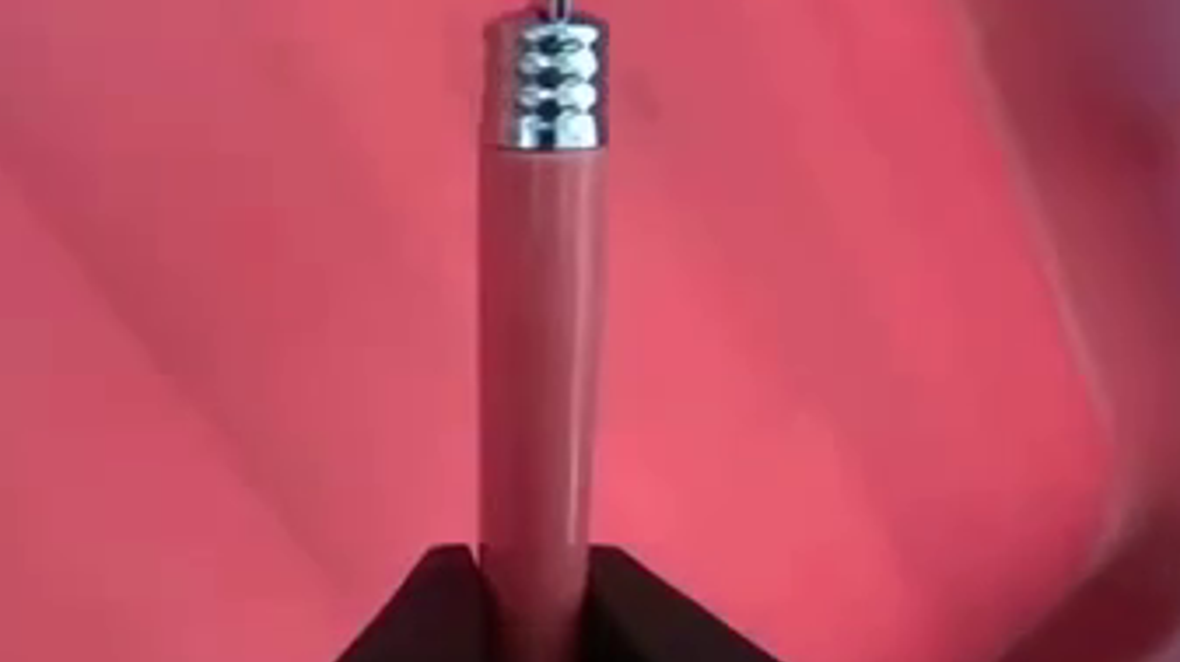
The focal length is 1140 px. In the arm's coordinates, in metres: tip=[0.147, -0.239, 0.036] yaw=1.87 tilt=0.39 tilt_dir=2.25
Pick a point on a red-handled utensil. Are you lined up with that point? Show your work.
Red-handled utensil: pixel (540, 359)
Going straight down, the gripper lands at: (400, 473)
Gap right in the image ≈ -0.007 m, after correcting for the viewing angle (in raw pixels, the point is right of the landing spot)
Gap up in the image ≈ 0.025 m
Image right, in the arm's axes = (cos(yaw), sin(yaw)) = (cos(1.87), sin(1.87)) = (-0.295, 0.956)
Image up, in the arm's axes = (-sin(yaw), cos(yaw)) = (-0.956, -0.295)
Move = gap right × image right + gap up × image up = -0.007 × (-0.295, 0.956) + 0.025 × (-0.956, -0.295) = (-0.022, -0.014) m
Goal = tip + move = (0.147, -0.239) + (-0.022, -0.014) = (0.125, -0.253) m
Distance to move = √((-0.022)² + (-0.014)²) = 0.026 m
Lined up (within 0.02 m)? 0.026 ≥ 0.02, so no
